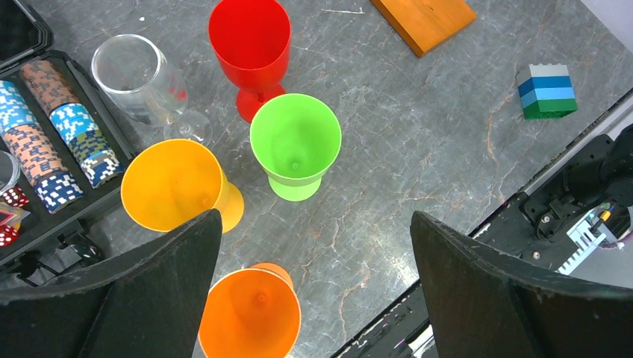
### The case seen at column 49, row 230 to the right of fingertips? Reply YES or NO.
NO.

### To line up with the gripper, should the red cup seen at column 249, row 22 travel right or left across the picture?
Right.

### Tell me if the gripper is on the right or left side of the green cup seen at column 295, row 127 as shown in the photo.
Right.

### To reach the green cup seen at column 295, row 127 in this image, which way should the red cup seen at column 249, row 22 go vertically?
Down.

### Picture-wise, is the case seen at column 49, row 230 up or down from the green cup seen at column 295, row 127?
Down.

